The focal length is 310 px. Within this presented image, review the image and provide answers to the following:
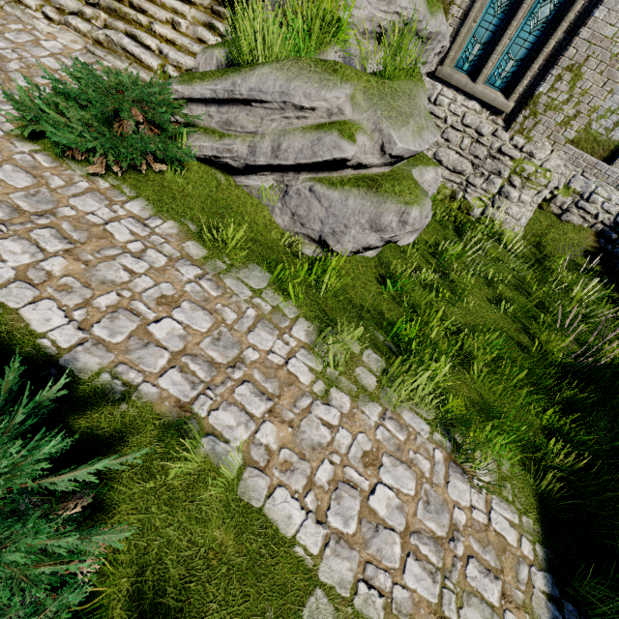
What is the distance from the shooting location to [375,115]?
4.53 metres

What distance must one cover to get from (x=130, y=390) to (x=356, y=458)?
2.27m

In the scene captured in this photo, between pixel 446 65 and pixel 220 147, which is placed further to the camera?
pixel 446 65

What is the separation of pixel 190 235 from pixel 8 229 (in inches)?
71.6

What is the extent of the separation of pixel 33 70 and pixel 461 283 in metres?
8.56

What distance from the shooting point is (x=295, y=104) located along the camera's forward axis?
436 cm

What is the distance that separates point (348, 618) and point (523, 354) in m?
5.38

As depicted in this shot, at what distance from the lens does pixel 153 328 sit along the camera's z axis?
3184 mm

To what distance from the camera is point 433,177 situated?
6.12m

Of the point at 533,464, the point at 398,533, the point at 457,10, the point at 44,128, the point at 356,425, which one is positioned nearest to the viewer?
the point at 398,533

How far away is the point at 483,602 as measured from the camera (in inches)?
110

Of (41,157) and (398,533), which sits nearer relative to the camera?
(398,533)

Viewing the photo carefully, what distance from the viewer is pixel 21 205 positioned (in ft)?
11.4

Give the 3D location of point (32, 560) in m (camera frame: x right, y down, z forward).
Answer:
(-1.33, 1.21, 1.49)

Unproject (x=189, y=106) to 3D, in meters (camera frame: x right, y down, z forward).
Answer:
(-1.88, -3.17, 4.84)

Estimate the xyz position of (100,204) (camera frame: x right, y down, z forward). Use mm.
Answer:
(-2661, -1334, 3934)

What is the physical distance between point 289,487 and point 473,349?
12.7 feet

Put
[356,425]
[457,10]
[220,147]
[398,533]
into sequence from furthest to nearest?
[457,10]
[220,147]
[356,425]
[398,533]

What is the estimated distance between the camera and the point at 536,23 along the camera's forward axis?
769 centimetres

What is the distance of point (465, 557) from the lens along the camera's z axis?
2998 millimetres

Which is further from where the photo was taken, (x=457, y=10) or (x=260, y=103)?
(x=457, y=10)

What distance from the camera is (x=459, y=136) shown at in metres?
9.11

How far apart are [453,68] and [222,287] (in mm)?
9746
